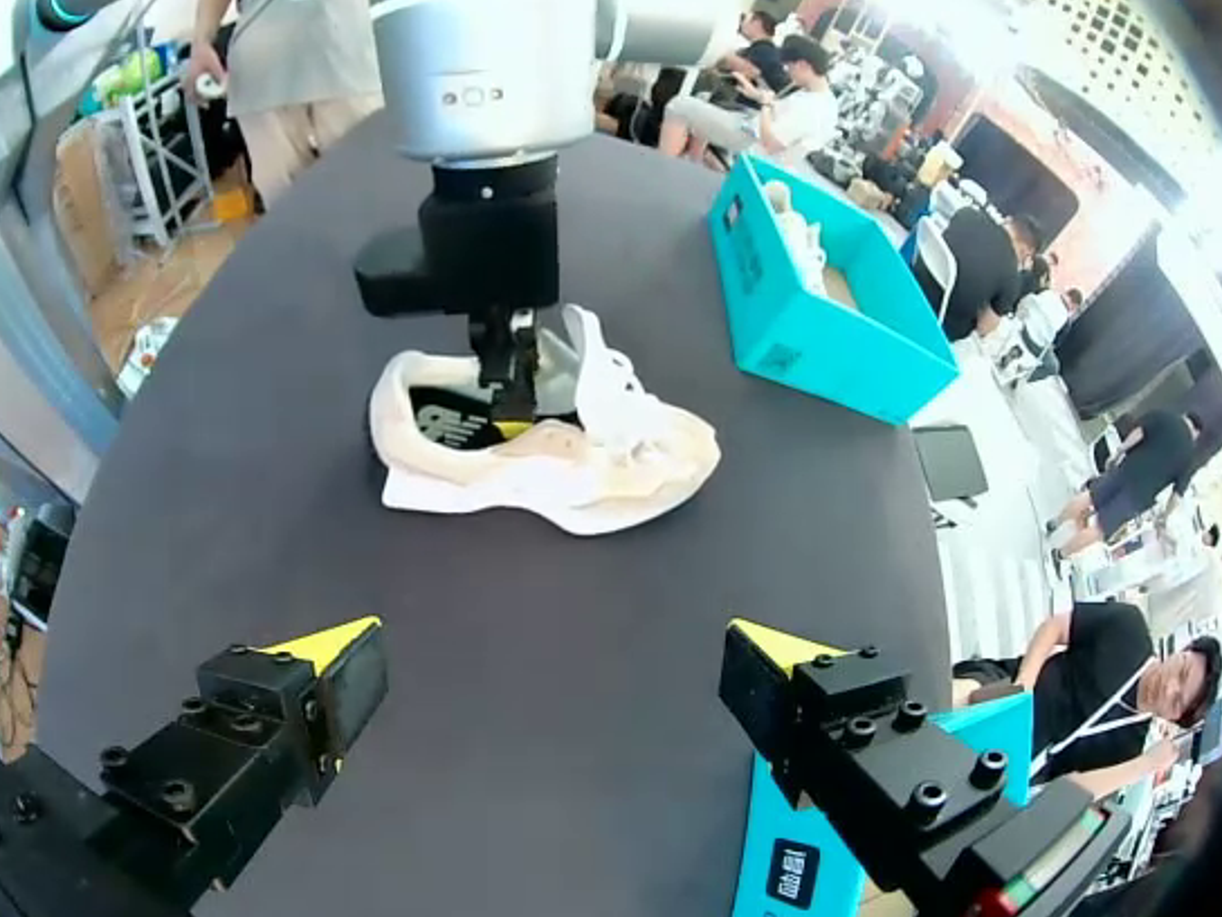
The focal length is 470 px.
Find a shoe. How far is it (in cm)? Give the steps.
Position in the image: (609, 470)
Endpoints: (388, 476), (658, 399)
Size in the image = √((658 − 388)² + (476 − 399)²) = 281 px
Physical size ≈ 21.1 cm
Depth = focal length × physical size ÷ size in the image = 470 × 21.1 ÷ 281 = 35.3 cm
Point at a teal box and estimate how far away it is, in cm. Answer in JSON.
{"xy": [879, 358], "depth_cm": 46.2}
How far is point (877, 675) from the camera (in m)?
0.06
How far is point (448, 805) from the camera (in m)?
0.26
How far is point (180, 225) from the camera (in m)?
1.39
